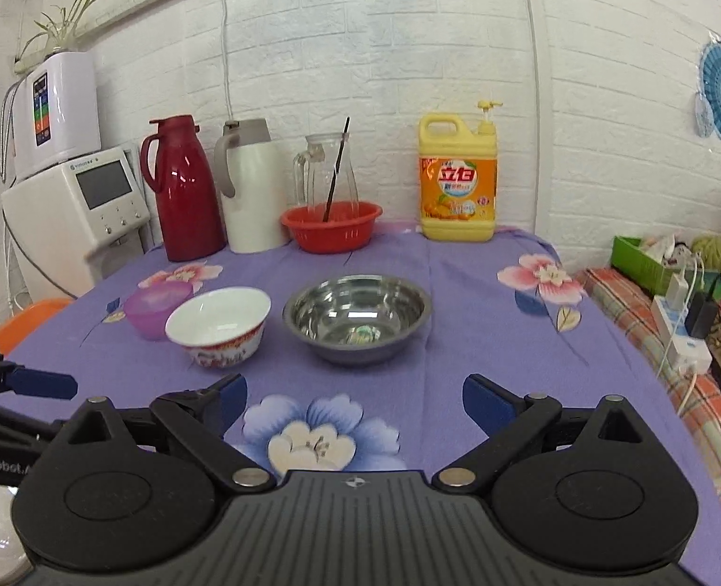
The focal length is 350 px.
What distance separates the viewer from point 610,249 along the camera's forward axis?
0.686m

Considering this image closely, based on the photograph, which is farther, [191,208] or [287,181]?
[287,181]

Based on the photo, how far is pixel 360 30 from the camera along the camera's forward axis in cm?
56.4

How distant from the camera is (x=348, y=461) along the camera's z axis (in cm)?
22.7

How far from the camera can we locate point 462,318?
0.384 metres

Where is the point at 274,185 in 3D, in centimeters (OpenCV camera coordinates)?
(-16.0, -20.0, 62.2)

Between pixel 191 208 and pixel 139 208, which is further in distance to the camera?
pixel 139 208

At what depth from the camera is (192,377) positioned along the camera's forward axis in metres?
0.317

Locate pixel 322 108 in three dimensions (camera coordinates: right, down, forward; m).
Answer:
(-0.077, -0.378, 0.650)

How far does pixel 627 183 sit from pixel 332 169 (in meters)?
0.667

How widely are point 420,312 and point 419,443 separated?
134 mm

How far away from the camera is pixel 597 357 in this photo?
0.959 ft

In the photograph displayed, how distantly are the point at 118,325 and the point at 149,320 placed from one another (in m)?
0.117

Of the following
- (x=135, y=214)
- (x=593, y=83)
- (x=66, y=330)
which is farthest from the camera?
(x=135, y=214)

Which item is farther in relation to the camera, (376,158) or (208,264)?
(376,158)

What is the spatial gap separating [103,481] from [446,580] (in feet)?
0.192

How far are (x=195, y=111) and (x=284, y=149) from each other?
248 millimetres

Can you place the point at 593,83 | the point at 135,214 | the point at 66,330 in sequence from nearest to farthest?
the point at 66,330, the point at 593,83, the point at 135,214

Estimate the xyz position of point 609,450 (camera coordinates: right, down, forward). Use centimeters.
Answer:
(5.2, 3.3, 5.5)

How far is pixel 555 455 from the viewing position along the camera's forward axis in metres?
0.057

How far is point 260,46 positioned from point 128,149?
43.4 cm

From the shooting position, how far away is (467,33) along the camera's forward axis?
53.7cm

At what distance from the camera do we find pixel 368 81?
2.011ft
